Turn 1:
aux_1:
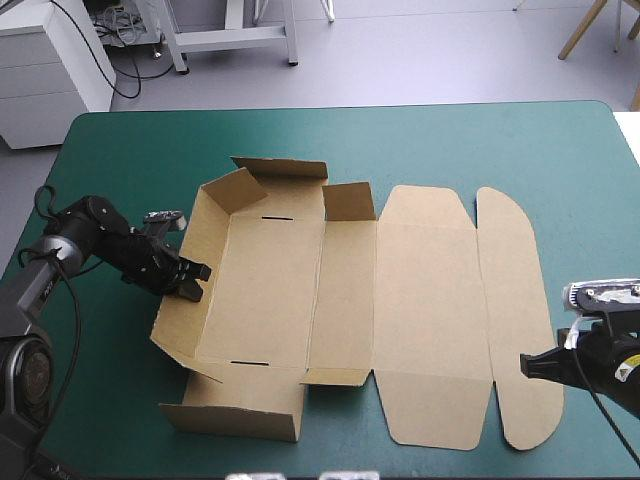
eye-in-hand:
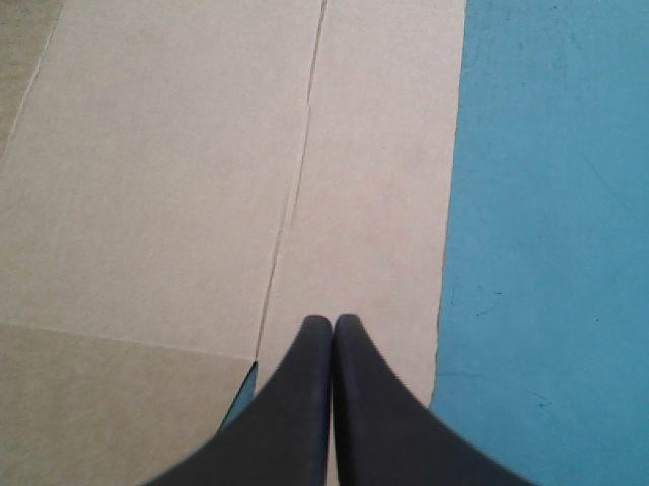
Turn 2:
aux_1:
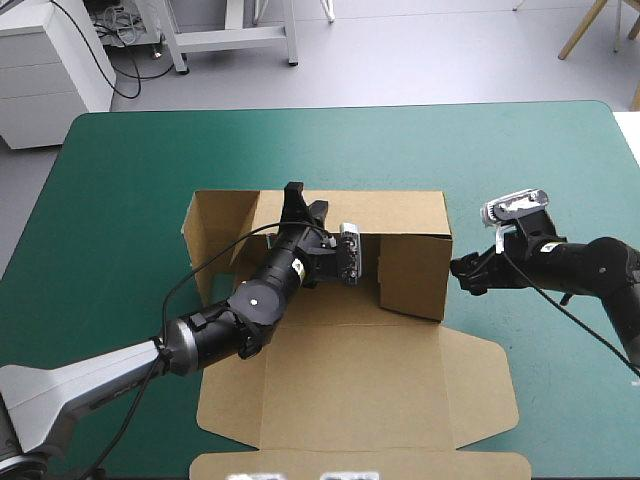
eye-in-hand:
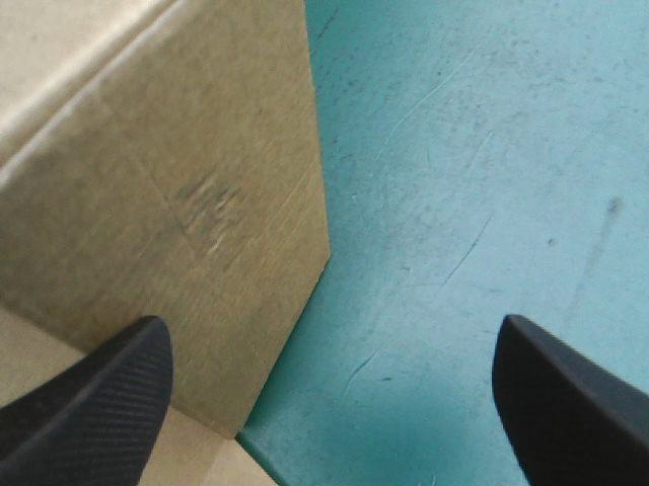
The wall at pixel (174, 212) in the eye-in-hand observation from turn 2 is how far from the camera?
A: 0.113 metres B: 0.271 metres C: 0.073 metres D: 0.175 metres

A

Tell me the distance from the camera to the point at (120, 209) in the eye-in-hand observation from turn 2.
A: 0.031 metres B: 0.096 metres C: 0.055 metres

B

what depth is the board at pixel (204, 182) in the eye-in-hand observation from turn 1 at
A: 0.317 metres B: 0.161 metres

A

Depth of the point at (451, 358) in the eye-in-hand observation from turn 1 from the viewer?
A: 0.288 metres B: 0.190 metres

A

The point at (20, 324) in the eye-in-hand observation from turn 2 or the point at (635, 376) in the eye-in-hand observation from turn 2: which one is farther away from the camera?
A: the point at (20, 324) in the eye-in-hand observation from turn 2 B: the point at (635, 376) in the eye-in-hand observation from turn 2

B

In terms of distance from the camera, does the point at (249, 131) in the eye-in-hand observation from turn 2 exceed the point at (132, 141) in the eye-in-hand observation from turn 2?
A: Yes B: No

A

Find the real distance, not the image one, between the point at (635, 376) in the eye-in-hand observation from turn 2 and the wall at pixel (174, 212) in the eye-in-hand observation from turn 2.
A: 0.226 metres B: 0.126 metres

A

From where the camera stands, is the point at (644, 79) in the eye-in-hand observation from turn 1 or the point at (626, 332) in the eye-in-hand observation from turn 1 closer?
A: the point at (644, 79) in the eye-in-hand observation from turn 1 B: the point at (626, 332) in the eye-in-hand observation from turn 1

B

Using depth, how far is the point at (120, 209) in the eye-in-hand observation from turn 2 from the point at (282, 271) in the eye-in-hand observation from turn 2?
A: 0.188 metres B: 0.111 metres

B

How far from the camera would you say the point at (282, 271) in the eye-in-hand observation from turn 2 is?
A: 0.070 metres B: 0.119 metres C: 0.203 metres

C

